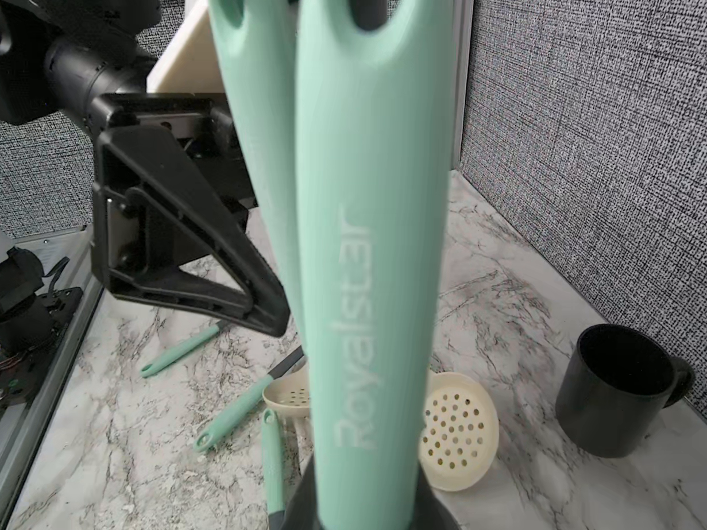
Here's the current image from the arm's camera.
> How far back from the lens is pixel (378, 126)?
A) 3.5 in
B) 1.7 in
B
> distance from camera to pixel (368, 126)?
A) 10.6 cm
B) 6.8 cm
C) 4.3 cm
C
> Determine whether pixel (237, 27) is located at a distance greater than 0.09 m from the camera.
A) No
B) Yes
A
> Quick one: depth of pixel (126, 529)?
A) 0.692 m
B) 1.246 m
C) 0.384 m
C
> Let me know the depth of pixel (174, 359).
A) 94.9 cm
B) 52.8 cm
B
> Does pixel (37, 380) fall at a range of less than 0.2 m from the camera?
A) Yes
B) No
B
